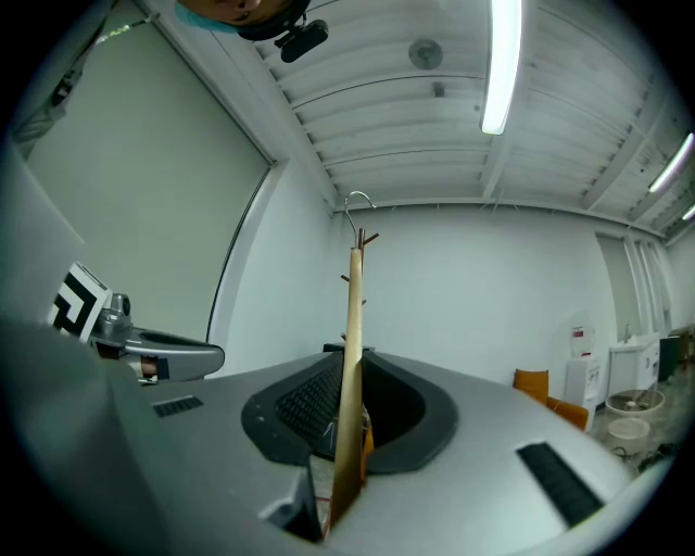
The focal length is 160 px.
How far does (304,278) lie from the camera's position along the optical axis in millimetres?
1640

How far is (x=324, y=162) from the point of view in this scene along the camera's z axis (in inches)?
66.41

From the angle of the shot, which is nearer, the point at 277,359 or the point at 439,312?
the point at 277,359

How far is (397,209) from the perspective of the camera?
6.667 ft

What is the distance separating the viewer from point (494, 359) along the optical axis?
3.833 feet

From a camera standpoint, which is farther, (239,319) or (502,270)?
(502,270)

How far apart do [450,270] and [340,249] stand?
4.312ft

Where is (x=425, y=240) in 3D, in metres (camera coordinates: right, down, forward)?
(0.862, -0.393, 1.783)

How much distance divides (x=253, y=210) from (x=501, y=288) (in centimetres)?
246.6

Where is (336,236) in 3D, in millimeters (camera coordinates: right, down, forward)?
(-191, -508, 2134)

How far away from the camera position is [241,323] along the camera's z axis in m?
0.93

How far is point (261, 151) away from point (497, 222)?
2.69m

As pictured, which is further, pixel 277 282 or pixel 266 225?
pixel 277 282

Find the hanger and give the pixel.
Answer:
(352, 220)

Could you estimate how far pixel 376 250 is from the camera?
76.35 inches

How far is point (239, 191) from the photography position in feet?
3.59

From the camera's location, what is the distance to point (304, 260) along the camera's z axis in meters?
1.64

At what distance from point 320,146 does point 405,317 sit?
2.03 meters
